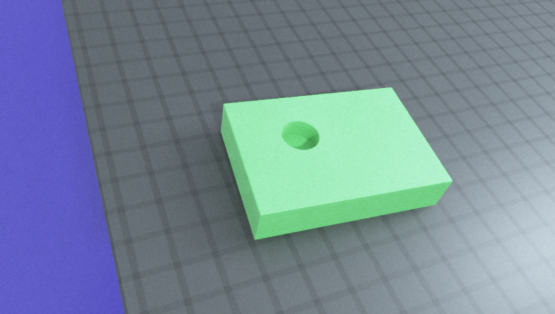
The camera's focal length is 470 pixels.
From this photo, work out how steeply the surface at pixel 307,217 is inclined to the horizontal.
About 90 deg.

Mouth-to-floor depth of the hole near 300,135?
About 0.016m.

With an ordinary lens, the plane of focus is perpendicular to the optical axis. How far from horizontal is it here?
About 41 deg.

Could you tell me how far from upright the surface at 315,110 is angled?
About 90 deg.

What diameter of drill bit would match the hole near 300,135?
About 0.029m.

